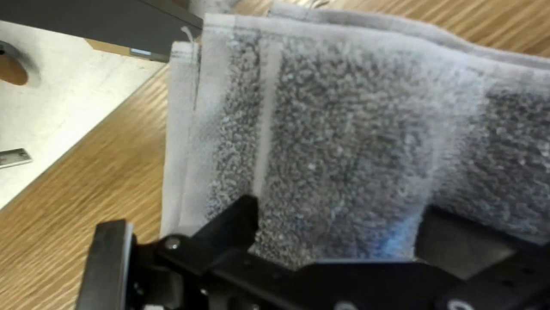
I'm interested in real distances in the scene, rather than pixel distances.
**Question:** distance pixel 537,124 and pixel 87,192
Round it. Spell it out.
**Answer:** Eight inches.

**Question:** Check: pixel 218,261 nearer than 5.5 inches to camera?
**Answer:** Yes.

**Question:** Looking at this photo, is pixel 172,158 farther from the camera than pixel 286,43?
**Answer:** Yes.

**Question:** Is the camera more than 8 inches away from pixel 537,124?
**Answer:** No.

